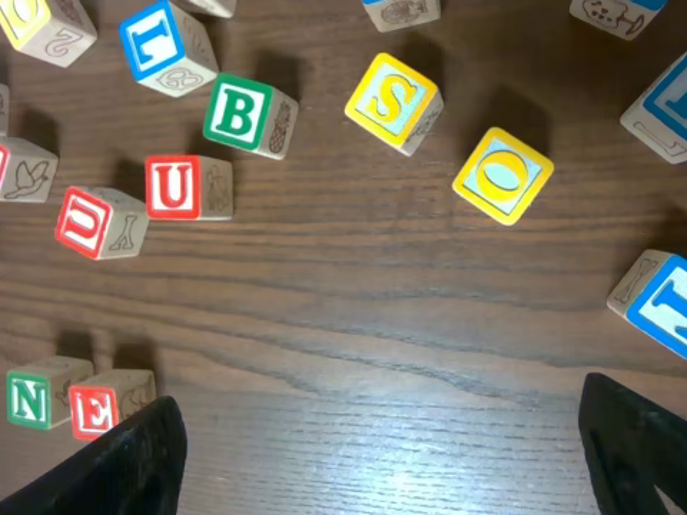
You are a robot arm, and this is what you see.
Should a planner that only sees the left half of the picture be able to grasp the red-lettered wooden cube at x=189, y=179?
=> yes
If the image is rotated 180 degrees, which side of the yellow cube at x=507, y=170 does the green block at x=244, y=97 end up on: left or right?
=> right
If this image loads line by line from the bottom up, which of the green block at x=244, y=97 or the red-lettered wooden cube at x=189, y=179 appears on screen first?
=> the red-lettered wooden cube
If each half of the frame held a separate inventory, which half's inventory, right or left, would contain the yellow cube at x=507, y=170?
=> right
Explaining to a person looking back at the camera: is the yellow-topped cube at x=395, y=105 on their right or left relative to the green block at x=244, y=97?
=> left
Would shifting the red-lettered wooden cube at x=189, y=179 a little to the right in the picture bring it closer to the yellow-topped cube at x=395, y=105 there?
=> yes
